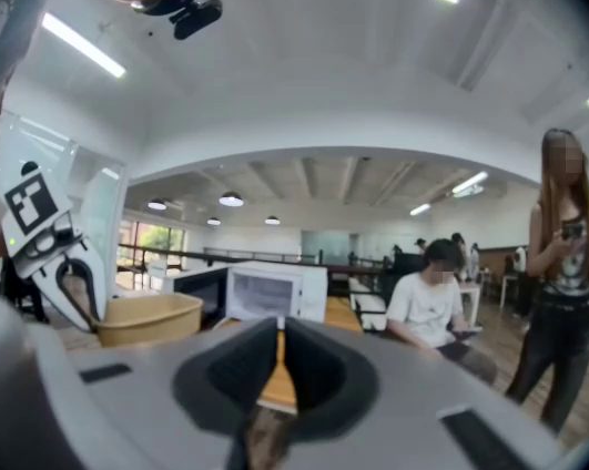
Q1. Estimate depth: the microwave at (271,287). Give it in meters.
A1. 0.78 m

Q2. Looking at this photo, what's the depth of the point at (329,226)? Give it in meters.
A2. 6.06 m

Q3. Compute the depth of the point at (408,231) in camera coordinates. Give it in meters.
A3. 5.32 m

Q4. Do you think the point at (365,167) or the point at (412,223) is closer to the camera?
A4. the point at (365,167)

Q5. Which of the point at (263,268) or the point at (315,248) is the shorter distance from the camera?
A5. the point at (263,268)

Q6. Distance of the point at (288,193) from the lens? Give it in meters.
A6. 6.27 m

